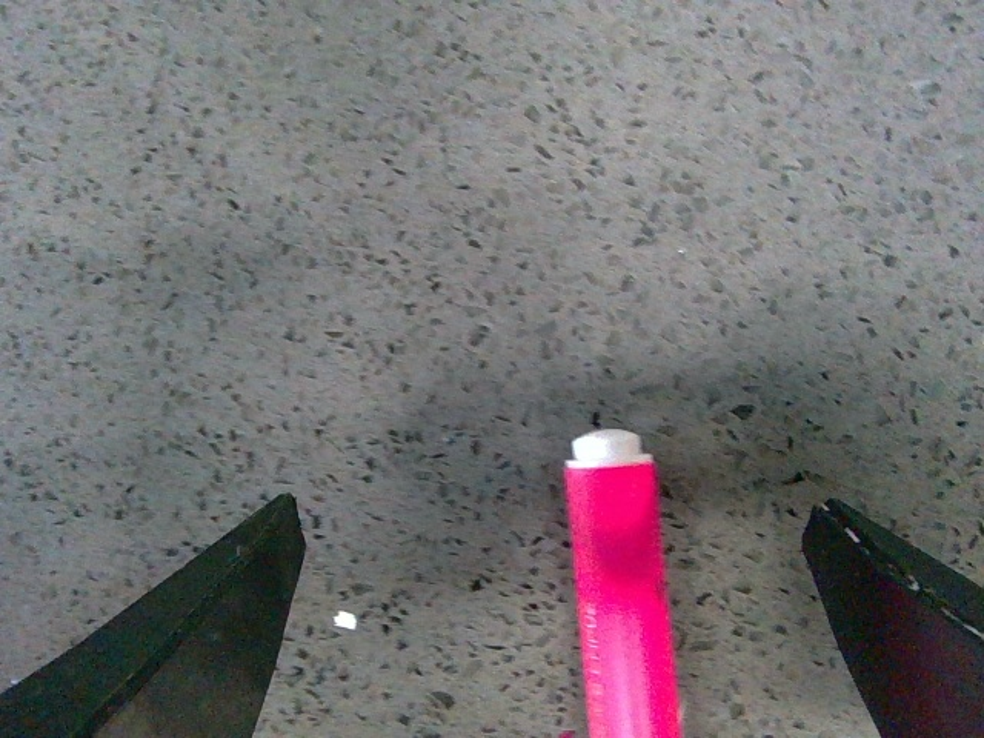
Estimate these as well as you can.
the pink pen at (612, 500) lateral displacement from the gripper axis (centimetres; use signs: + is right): 1.2
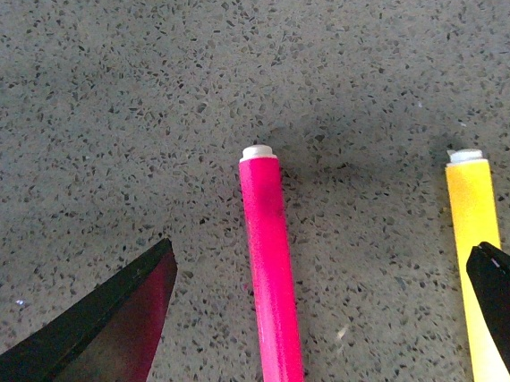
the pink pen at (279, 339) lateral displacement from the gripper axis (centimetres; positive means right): -1.0
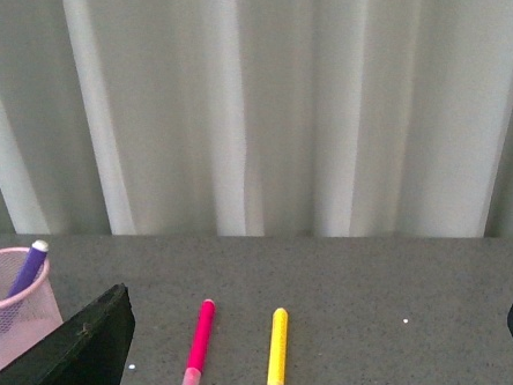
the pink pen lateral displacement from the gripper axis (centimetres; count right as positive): -8.6
